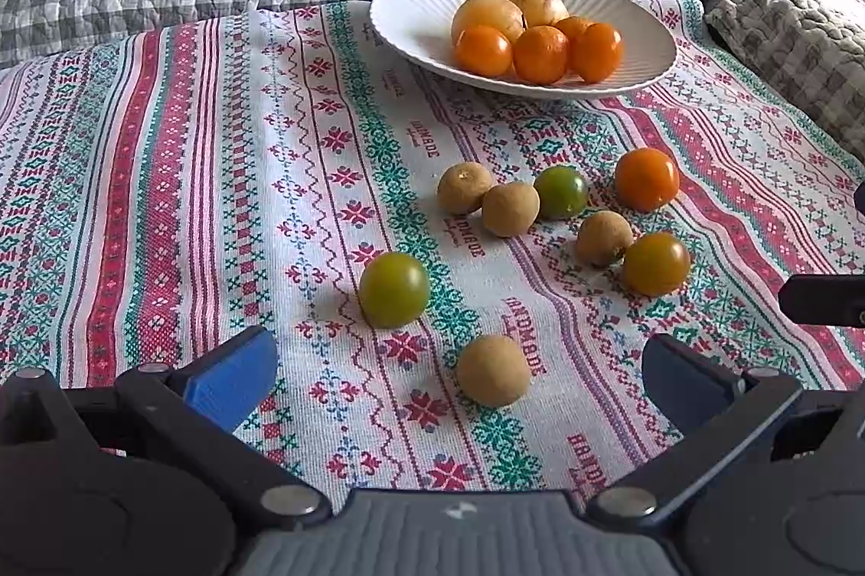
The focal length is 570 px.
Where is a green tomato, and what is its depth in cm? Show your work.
Position in the image: (393, 289)
Opposite edges: (394, 252), (394, 327)
Span in the image = 327 - 252 = 75 px
Physical span ≈ 2.9 cm
Depth = focal length × physical span / span in the image = 570 × 2.9 / 75 = 22.0 cm
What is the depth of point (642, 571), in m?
0.048
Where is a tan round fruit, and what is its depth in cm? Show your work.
Position in the image: (491, 369)
Opposite edges: (475, 339), (508, 404)
Span in the image = √((508 - 475)² + (404 - 339)²) = 73 px
Physical span ≈ 2.7 cm
Depth = focal length × physical span / span in the image = 570 × 2.7 / 73 = 21.1 cm
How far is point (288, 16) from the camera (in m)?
0.417
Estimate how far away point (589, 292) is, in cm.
24.6
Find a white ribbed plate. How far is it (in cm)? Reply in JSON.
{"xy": [410, 13], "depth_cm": 39.0}
